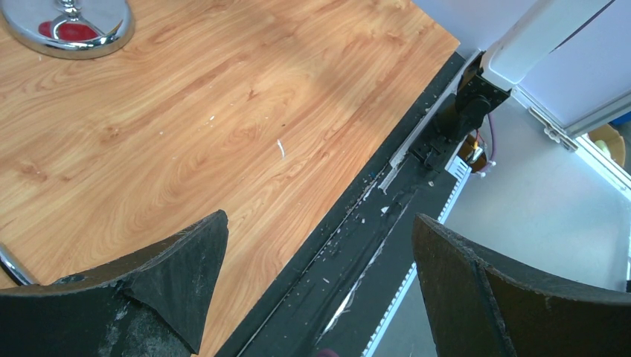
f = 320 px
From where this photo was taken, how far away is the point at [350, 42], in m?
0.62 m
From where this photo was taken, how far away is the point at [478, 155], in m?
0.62 m
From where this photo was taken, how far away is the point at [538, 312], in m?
0.06 m
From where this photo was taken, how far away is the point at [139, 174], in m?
0.39 m
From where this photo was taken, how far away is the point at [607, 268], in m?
0.62 m
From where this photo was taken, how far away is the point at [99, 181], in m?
0.37 m
